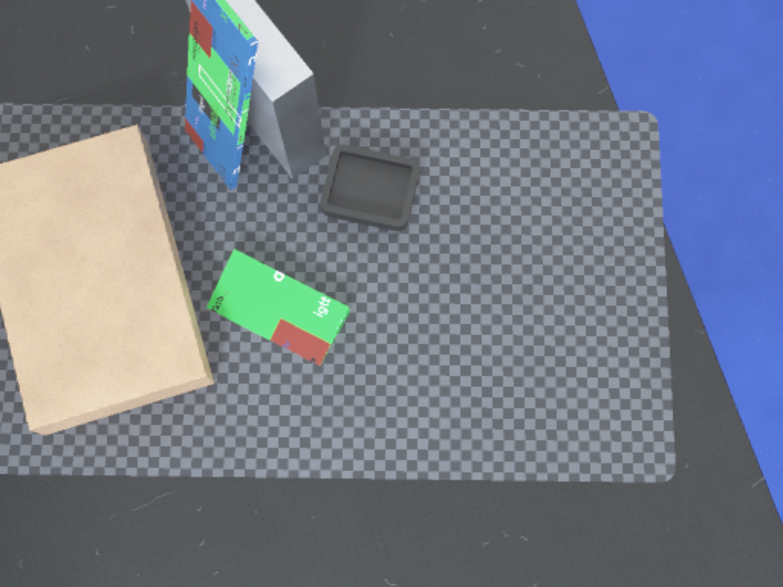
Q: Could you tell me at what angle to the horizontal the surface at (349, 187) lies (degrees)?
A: 0 degrees
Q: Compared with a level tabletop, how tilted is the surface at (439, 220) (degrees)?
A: 0 degrees
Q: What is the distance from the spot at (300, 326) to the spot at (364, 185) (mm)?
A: 148 millimetres
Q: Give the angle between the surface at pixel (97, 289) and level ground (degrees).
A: 0 degrees
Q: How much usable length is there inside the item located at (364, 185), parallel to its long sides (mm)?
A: 70 millimetres
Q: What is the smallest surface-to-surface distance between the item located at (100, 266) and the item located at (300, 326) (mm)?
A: 12 millimetres
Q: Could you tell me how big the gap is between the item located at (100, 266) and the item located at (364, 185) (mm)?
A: 141 millimetres
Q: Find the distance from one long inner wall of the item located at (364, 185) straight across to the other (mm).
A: 55 millimetres
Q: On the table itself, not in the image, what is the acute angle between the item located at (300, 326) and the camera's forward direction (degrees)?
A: 63 degrees
